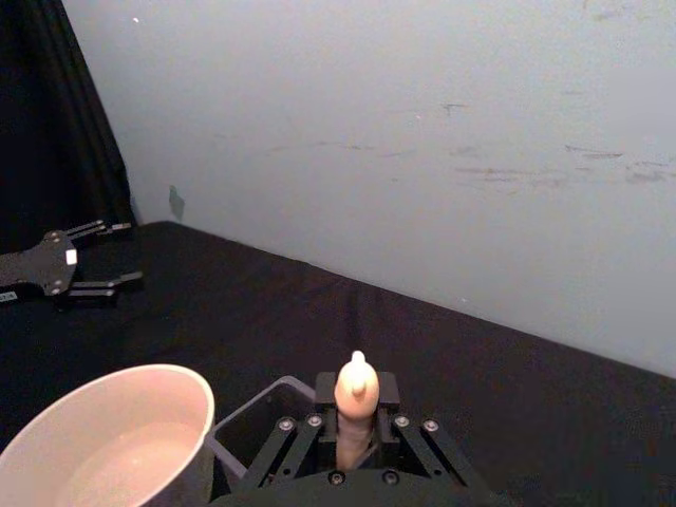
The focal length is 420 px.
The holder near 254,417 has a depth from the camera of 20.5 centimeters.
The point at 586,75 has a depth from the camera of 30.7 centimeters.
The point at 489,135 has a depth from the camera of 37.3 centimeters.
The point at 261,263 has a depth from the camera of 63.0 centimeters.
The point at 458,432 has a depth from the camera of 33.0 centimeters.
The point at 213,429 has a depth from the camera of 19.2 centimeters.
